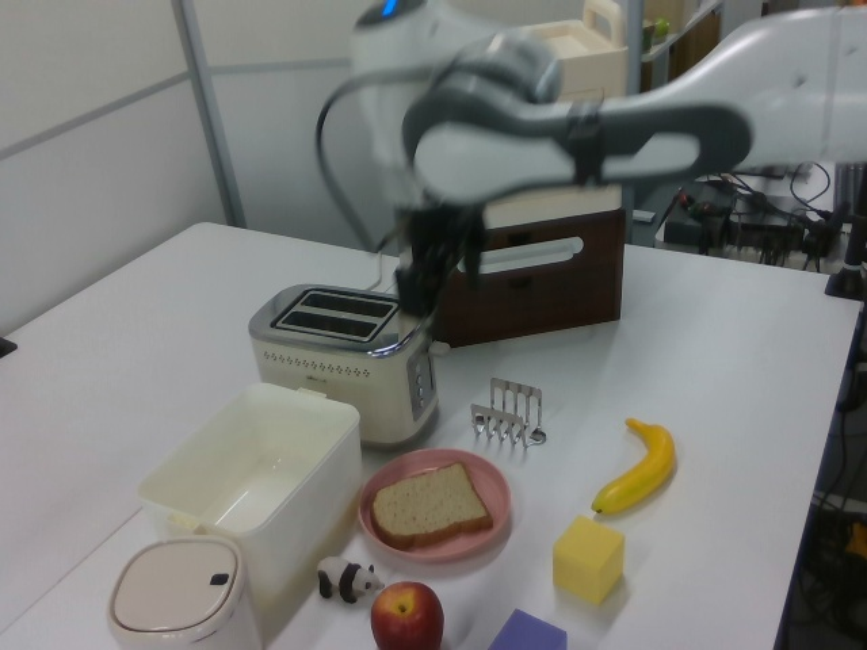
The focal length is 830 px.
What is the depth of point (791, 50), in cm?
57.1
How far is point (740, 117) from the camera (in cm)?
57.3
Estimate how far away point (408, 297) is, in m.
0.837
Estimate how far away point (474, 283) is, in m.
0.946
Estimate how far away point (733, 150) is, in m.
0.583
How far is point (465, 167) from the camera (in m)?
0.627
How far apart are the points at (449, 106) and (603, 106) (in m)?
0.113
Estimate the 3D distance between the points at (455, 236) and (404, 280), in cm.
6.8
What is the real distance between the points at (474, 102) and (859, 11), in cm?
27.2
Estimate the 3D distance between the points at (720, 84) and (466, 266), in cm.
40.7
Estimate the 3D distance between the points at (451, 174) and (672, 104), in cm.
16.7
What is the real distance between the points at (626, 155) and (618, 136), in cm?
1.6
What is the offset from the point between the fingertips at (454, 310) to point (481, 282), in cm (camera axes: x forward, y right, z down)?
1.3, 3.1, -3.3
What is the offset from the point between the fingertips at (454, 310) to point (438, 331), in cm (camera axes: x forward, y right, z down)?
-4.0, -1.8, 2.3
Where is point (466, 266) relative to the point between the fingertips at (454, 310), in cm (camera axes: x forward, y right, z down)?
0.7, 1.4, -5.1
